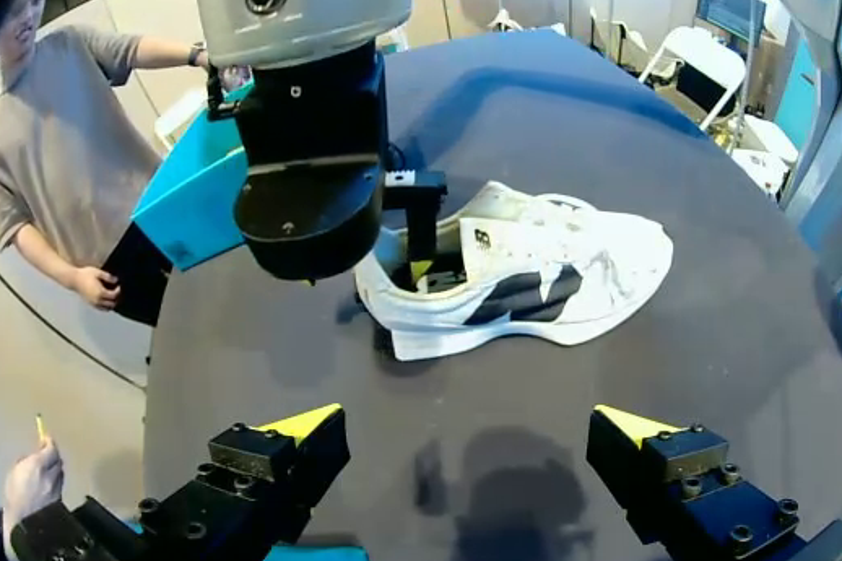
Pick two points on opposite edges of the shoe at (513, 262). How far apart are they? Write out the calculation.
Physical span ~ 12.6 cm
Endpoints: (506, 187), (520, 333)
Apparent span = sqrt((520 - 506)**2 + (333 - 187)**2) = 147 px
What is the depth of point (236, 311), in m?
0.364
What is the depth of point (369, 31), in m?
0.098
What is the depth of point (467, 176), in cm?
44.6
